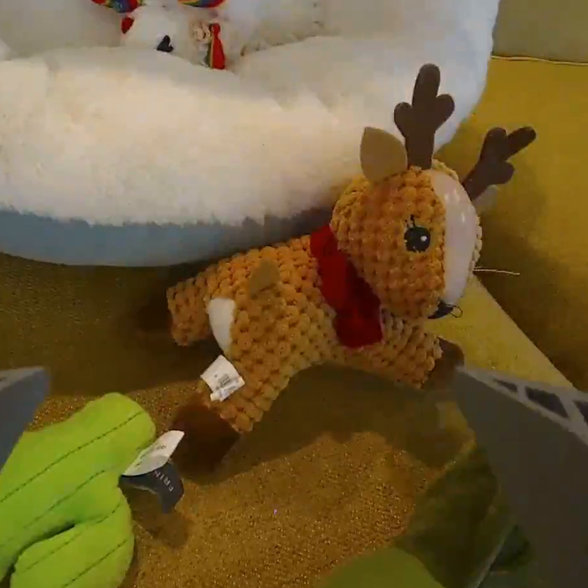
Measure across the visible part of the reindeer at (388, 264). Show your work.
Actual size ≈ 21.7 cm
Endpoints: (183, 445), (534, 137)
Size in the image = √((534 − 183)² + (445 − 137)²) = 467 px
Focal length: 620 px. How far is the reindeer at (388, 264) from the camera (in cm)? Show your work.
Distance from the camera = focal length × actual size / size in the image = 620 × 21.7 / 467 = 28.8 cm
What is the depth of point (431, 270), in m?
0.262
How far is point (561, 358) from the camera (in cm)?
44.0
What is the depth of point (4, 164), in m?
0.248
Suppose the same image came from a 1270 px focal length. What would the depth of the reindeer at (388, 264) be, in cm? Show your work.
Distance from the camera = focal length × actual size / size in the image = 1270 × 21.7 / 467 = 59.0 cm
